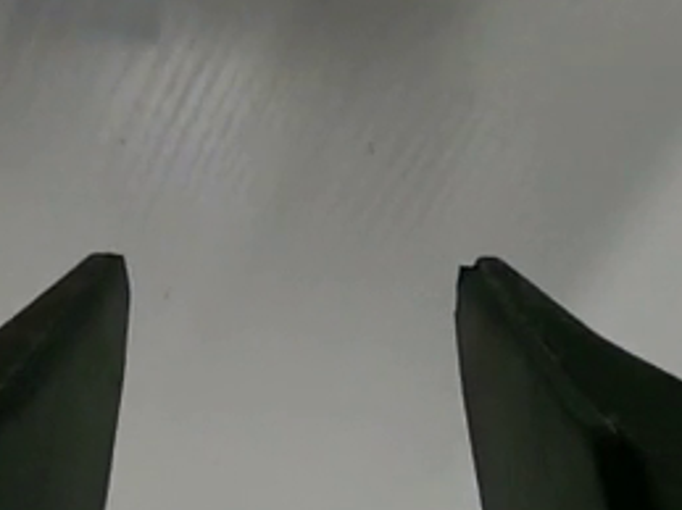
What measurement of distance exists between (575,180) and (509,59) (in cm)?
3.0

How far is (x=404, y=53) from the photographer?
0.612ft

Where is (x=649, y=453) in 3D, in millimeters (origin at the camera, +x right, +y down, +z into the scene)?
(24, 15, 85)

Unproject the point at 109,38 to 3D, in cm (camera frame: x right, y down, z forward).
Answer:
(-4.1, -3.9, 18.0)

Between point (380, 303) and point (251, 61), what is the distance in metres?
0.06

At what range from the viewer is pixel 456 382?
0.759 feet

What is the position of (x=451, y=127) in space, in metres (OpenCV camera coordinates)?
(0.021, -0.024, 0.196)

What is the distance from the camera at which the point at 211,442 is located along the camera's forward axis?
9.24 inches

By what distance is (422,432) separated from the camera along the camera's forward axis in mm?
238

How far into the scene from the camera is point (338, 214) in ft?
0.67

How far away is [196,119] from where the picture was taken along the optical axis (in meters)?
0.19

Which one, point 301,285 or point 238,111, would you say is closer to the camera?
point 238,111

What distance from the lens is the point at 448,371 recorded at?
229mm

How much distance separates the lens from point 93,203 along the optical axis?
0.651ft

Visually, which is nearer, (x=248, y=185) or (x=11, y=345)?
(x=11, y=345)

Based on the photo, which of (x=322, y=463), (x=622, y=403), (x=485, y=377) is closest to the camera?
(x=622, y=403)

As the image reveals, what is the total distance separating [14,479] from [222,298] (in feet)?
0.37

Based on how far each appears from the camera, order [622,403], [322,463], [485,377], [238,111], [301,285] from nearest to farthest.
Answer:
1. [622,403]
2. [485,377]
3. [238,111]
4. [301,285]
5. [322,463]

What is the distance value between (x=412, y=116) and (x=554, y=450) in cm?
10.0

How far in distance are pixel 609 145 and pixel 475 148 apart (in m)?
0.03

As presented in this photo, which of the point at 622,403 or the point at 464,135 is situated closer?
the point at 622,403

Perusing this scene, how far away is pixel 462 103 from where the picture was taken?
0.634ft

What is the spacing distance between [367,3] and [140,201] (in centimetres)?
5.8
